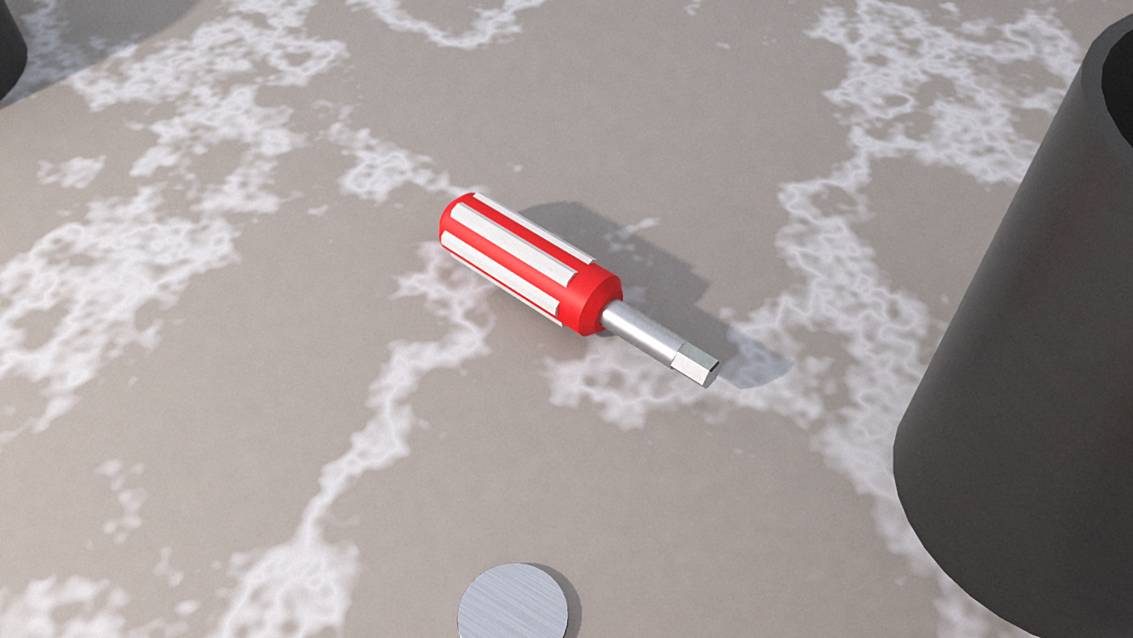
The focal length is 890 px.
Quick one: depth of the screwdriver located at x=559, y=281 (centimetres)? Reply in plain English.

Close to 23.2 cm.

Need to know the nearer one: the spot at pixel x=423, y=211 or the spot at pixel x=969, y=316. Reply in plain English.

Should be the spot at pixel x=969, y=316.

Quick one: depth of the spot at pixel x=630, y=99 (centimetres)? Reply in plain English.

Maybe 31.5 cm.

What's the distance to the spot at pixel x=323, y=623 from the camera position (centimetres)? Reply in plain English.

The camera is 19.0 cm from the spot at pixel x=323, y=623.

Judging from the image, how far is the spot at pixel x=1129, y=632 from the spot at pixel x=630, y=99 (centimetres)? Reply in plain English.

About 21.5 cm apart.

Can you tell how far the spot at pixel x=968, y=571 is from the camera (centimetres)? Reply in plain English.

Depth: 19.2 cm.

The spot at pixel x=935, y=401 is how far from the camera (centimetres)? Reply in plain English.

That's 19.1 cm.

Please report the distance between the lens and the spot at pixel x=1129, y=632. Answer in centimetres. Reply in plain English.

That's 17.8 cm.

